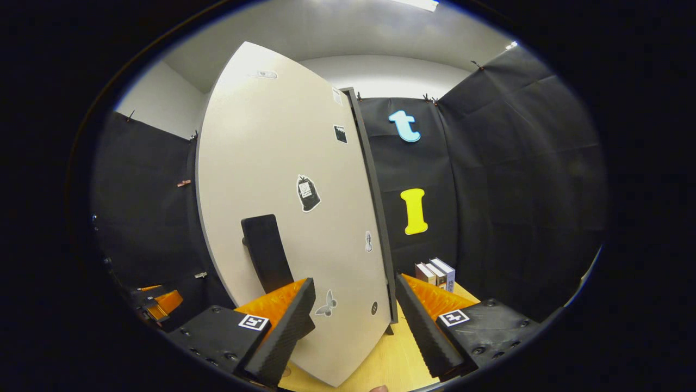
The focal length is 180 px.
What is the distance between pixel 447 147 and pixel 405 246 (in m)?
0.764

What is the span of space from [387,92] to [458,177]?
2.706ft

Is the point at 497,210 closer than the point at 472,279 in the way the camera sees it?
Yes

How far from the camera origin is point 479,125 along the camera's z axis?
65.3 centimetres

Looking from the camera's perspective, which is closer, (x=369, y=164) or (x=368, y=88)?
(x=369, y=164)

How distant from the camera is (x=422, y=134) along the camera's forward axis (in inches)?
37.92

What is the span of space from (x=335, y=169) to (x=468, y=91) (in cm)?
98.6

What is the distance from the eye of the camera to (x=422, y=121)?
967mm

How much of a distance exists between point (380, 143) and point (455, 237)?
0.820 m

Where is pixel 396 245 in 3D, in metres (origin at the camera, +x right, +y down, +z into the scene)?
(0.280, 0.301, 0.970)

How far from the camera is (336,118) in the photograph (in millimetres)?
325

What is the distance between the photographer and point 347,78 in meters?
1.038

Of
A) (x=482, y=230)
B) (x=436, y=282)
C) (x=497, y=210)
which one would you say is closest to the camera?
(x=436, y=282)

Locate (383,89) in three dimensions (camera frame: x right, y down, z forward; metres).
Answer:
(0.248, -0.912, 1.023)

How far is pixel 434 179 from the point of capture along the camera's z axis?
963 mm

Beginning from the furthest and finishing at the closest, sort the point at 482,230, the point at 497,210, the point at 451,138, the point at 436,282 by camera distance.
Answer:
the point at 451,138 → the point at 482,230 → the point at 497,210 → the point at 436,282

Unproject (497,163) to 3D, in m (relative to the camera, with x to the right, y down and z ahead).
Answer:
(0.724, -0.205, 0.609)

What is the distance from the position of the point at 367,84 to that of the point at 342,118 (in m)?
1.032

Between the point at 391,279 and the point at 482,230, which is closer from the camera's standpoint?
the point at 391,279

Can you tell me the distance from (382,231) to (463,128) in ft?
2.960

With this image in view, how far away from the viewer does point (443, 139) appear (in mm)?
961

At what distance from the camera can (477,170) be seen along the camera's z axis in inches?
29.85

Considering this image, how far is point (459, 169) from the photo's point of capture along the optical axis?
904 mm
